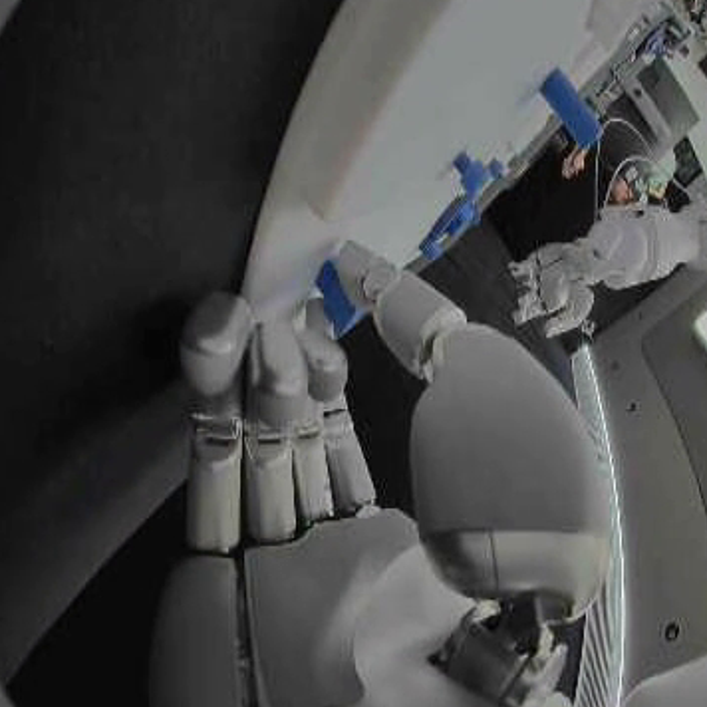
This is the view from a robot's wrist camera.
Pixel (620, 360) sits 1848 mm from the camera.
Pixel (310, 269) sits 113 mm from the camera.
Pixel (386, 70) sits 40 mm from the camera.
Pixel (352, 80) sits 44 mm from the camera.
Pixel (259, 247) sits 78 mm from the camera.
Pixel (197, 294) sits 78 mm from the camera.
